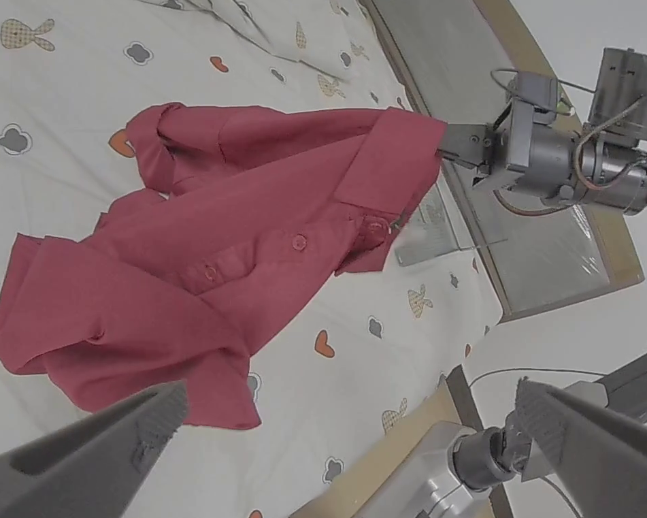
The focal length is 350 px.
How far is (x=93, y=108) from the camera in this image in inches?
15.55

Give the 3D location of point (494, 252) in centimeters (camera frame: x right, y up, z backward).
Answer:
(52.2, 1.0, -100.7)

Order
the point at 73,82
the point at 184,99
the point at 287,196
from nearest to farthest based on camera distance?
the point at 287,196, the point at 73,82, the point at 184,99

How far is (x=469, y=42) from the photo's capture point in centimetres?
88.8

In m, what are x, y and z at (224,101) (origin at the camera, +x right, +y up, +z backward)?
(-0.170, 0.260, -0.545)

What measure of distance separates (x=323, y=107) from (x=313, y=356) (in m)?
0.51

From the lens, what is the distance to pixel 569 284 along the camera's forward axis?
2.847 feet

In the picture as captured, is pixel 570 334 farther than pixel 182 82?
Yes

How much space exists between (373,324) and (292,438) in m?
0.25

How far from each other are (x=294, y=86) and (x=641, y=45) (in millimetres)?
1007

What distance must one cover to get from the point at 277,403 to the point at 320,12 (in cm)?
82.6

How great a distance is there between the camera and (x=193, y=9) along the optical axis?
1.797 feet

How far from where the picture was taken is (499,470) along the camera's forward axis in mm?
423

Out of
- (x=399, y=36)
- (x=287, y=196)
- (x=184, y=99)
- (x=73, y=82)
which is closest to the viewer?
(x=287, y=196)

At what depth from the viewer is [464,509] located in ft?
1.46

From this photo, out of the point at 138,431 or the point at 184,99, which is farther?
the point at 184,99

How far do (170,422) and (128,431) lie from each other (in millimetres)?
22

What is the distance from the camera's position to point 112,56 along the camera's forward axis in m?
0.43

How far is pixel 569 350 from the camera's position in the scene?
1.01 meters

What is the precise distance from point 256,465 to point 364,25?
122.6 cm

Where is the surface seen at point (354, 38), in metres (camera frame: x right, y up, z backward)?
(0.089, 0.665, -0.938)

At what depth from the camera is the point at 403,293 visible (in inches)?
28.11

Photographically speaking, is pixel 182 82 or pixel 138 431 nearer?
pixel 138 431
